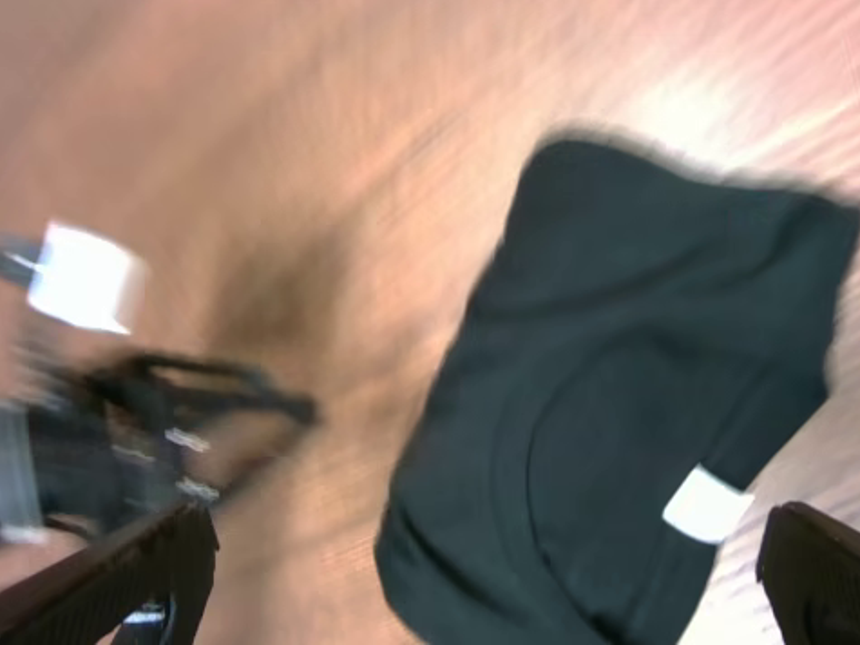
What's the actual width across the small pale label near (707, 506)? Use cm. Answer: 3 cm
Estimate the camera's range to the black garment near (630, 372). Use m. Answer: 0.29 m
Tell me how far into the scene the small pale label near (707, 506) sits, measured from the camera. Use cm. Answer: 28 cm
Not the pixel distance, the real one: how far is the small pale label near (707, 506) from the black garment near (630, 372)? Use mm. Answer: 74 mm
